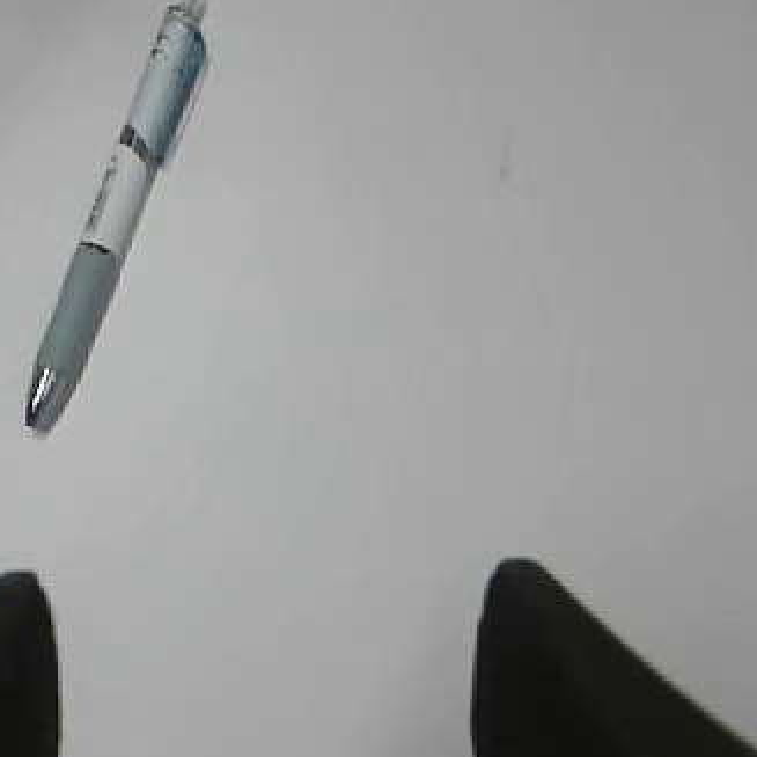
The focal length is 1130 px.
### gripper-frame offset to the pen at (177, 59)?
left 2.3 cm; up 3.0 cm; forward 25.5 cm

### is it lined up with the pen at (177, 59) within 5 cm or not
yes

